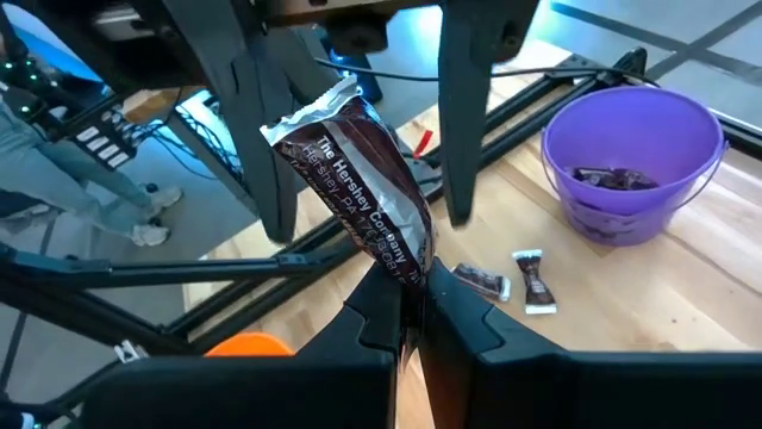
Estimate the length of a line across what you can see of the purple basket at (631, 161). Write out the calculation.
True size ≈ 14.9 cm
Edges: (573, 101), (679, 207)
Size in the image = √((679 - 573)² + (207 - 101)²) = 150 px
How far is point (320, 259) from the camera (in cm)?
53.8
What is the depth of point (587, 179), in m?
0.450
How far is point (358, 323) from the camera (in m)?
0.068
